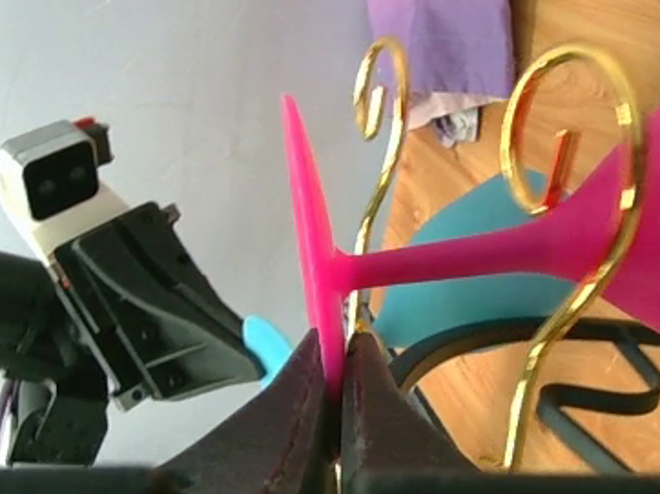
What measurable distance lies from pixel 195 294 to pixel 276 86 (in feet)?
1.555

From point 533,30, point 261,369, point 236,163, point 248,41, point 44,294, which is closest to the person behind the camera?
point 261,369

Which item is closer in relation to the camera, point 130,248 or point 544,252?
point 544,252

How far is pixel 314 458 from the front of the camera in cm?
8.9

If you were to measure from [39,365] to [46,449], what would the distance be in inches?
2.59

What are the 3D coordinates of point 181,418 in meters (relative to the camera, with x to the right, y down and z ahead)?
(-0.205, 0.237, 0.992)

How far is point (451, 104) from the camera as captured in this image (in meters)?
0.644

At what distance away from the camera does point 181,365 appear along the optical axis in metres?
0.385

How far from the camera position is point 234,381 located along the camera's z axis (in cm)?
35.7

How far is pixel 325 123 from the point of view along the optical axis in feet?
2.745

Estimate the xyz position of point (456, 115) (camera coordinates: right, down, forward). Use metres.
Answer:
(0.123, -0.126, 0.679)

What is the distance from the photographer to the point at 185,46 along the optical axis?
746mm

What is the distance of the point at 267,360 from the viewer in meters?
0.334

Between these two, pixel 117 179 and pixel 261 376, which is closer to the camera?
pixel 261 376

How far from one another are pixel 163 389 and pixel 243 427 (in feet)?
1.010

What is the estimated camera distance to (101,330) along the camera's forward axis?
0.385 metres

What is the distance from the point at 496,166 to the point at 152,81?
370mm

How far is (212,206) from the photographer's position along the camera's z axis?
84.5cm

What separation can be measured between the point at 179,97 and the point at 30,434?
0.408 metres

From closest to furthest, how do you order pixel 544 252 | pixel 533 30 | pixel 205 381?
pixel 544 252, pixel 205 381, pixel 533 30

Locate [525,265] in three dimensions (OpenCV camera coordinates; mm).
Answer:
(41, 4, 147)

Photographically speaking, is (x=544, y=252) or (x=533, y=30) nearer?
(x=544, y=252)

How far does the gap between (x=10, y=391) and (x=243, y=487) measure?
1.605 ft
